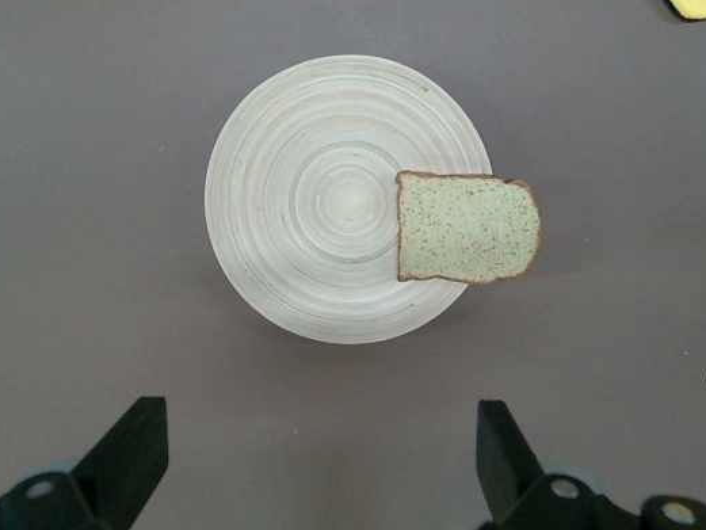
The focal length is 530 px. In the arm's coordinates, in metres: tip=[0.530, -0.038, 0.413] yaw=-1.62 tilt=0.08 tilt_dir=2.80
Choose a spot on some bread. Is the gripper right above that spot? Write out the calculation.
Bread: at (469, 227)
Where the gripper would land: (357, 206)
Gap right in the image ≈ 0.111 m
Gap up in the image ≈ -0.015 m
Image right, in the arm's axes = (cos(yaw), sin(yaw)) = (cos(-1.62), sin(-1.62)) = (-0.049, -0.999)
Image up, in the arm's axes = (-sin(yaw), cos(yaw)) = (0.999, -0.049)
Move = gap right × image right + gap up × image up = 0.111 × (-0.049, -0.999) + (-0.015) × (0.999, -0.049) = (-0.020, -0.110) m
Target = tip + move = (0.530, -0.038) + (-0.020, -0.110) = (0.510, -0.148) m
Distance to move = √((-0.020)² + (-0.110)²) = 0.112 m
Lined up (within 0.02 m)? 0.112 ≥ 0.02, so no
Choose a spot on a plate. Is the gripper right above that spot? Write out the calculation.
Plate: at (309, 152)
Where the gripper would land: (357, 206)
Gap right in the image ≈ -0.050 m
Gap up in the image ≈ 0.059 m
Image right, in the arm's axes = (cos(yaw), sin(yaw)) = (cos(-1.62), sin(-1.62)) = (-0.049, -0.999)
Image up, in the arm's axes = (-sin(yaw), cos(yaw)) = (0.999, -0.049)
Move = gap right × image right + gap up × image up = -0.050 × (-0.049, -0.999) + 0.059 × (0.999, -0.049) = (0.061, 0.047) m
Target = tip + move = (0.530, -0.038) + (0.061, 0.047) = (0.591, 0.009) m
Distance to move = √(0.061² + 0.047²) = 0.077 m
Lined up (within 0.02 m)? 0.077 ≥ 0.02, so no
